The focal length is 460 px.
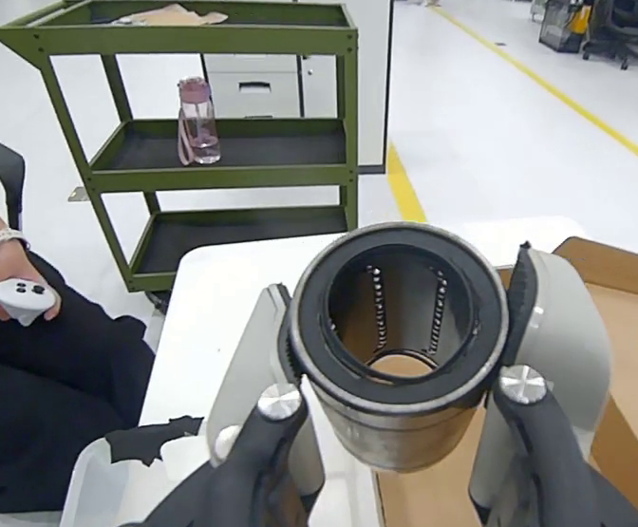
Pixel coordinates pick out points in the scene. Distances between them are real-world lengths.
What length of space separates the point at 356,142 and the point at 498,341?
1127 millimetres

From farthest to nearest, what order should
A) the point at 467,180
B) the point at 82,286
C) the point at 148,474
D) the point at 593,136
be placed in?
the point at 593,136
the point at 467,180
the point at 82,286
the point at 148,474

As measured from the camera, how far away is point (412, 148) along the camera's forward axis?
2267 millimetres

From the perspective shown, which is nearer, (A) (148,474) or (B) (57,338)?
(A) (148,474)

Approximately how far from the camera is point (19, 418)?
0.632 meters

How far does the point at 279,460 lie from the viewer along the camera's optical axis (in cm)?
8.0

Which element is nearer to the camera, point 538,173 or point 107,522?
point 107,522

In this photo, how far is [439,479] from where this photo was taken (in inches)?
14.66

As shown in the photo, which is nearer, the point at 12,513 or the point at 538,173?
the point at 12,513

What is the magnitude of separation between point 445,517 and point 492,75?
3.395 m

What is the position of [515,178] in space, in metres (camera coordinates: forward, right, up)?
(1.965, 0.872, 0.398)

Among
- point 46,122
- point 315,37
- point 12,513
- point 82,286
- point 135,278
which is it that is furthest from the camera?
point 46,122

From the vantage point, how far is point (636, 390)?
34.7 cm

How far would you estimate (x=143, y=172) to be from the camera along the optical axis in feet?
3.906

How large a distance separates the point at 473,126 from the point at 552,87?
0.994m

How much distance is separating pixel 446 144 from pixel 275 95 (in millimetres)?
885

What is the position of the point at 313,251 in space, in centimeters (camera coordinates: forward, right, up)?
(65.8, -1.1, 1.7)

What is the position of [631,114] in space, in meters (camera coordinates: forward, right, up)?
(2.510, 1.915, 0.953)

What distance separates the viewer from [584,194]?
5.934ft

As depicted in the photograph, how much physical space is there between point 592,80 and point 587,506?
385.2 centimetres

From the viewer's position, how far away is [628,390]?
0.344 metres

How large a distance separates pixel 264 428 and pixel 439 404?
0.114ft

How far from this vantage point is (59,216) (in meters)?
1.994
